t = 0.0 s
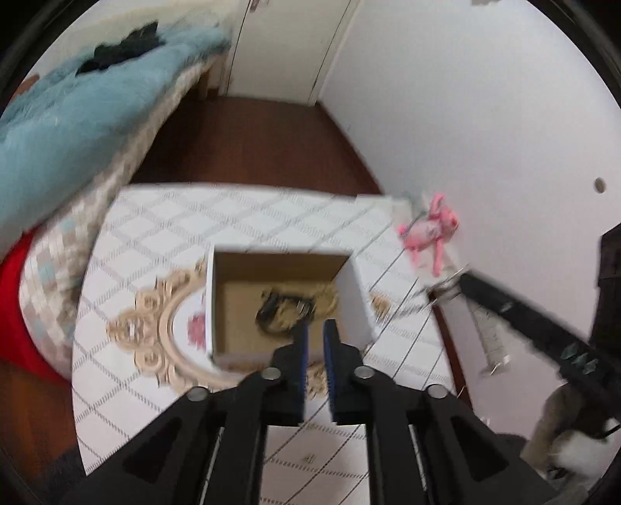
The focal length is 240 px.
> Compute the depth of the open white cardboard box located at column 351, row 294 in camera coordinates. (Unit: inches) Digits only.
11.7
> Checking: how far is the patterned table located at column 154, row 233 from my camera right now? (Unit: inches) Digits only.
11.8
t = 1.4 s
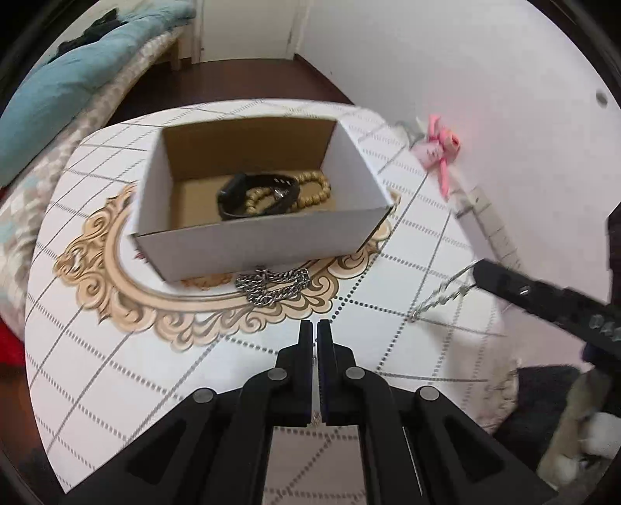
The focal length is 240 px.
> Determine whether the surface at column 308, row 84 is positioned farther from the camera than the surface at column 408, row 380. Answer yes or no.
yes
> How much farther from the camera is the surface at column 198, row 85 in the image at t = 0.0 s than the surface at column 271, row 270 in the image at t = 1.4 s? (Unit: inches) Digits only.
46.7
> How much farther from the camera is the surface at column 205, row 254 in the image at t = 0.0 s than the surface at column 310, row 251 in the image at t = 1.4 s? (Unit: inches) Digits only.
4.8
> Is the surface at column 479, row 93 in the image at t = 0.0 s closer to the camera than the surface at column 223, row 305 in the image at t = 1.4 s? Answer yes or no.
no
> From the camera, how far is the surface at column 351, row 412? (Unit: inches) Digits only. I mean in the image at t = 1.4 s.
2.5
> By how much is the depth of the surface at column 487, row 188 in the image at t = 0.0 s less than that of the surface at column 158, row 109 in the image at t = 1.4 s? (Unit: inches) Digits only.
10.2
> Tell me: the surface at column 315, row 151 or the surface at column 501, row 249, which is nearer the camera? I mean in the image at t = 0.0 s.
surface at column 501, row 249
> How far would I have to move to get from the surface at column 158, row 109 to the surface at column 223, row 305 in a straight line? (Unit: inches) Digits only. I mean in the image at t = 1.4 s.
55.0
